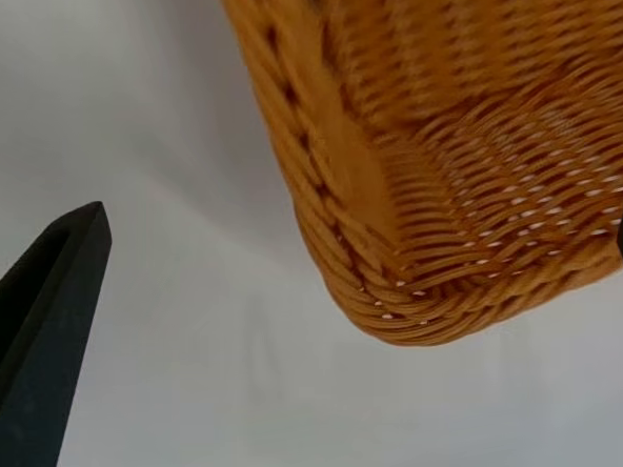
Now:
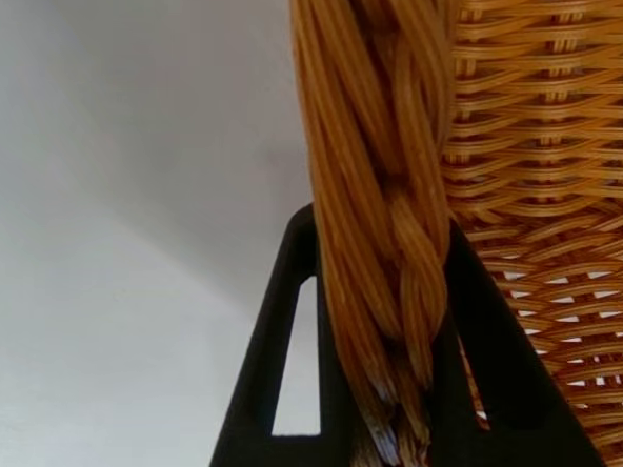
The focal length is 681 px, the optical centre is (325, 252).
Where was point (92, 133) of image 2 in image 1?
[92, 114]
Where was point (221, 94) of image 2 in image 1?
[170, 75]
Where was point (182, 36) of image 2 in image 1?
[140, 40]
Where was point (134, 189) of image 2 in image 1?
[124, 153]
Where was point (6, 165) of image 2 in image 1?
[39, 146]
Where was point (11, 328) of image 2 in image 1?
hidden
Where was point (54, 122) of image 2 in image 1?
[67, 110]
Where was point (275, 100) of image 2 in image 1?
[205, 75]
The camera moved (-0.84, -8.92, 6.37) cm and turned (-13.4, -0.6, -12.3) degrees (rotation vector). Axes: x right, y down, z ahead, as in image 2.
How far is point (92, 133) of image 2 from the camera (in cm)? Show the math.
In image 1: (92, 114)
Lens distortion: small
Without the rotation = (92, 114) rotated by (13.4, 0.6, 12.3) degrees = (135, -113)
Shift in y = -113 - 133 = -246 px
Pixels from centre = -113 - 252 = -365 px
Depth = (focal length * move down - pixels from centre * move ahead) / shift = (681 * (-8.92) - (-365) * 6.37) / (-246) = (-6074.52 - (-2325.05)) / (-246) = -3749.47 / (-246) = 15.2 cm
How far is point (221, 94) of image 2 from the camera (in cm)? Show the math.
In image 1: (170, 75)
Lens distortion: small
Without the rotation = (170, 75) rotated by (13.4, 0.6, 12.3) degrees = (226, -140)
Shift in y = -140 - 94 = -234 px
Pixels from centre = -140 - 252 = -392 px
Depth = (focal length * move down - pixels from centre * move ahead) / shift = (681 * (-8.92) - (-392) * 6.37) / (-234) = (-6074.52 - (-2497.04)) / (-234) = -3577.48 / (-234) = 15.3 cm
